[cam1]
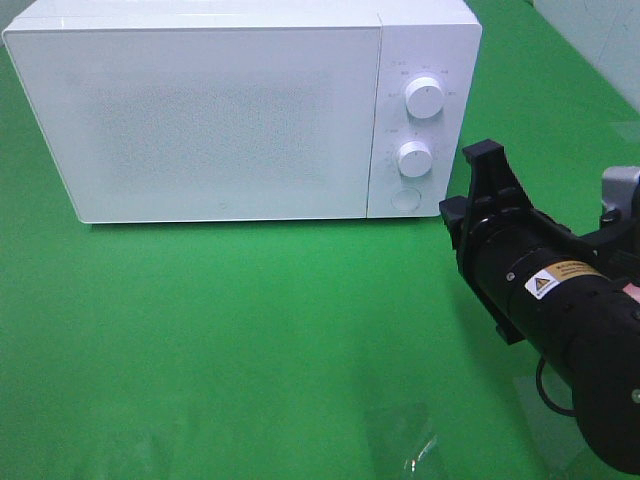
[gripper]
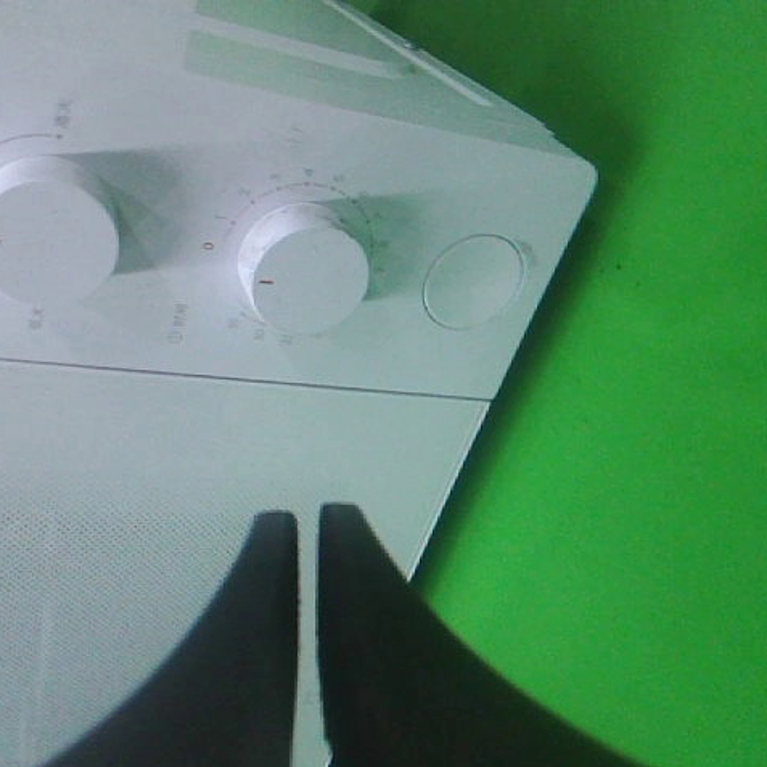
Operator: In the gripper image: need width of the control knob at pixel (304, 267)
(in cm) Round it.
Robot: 3
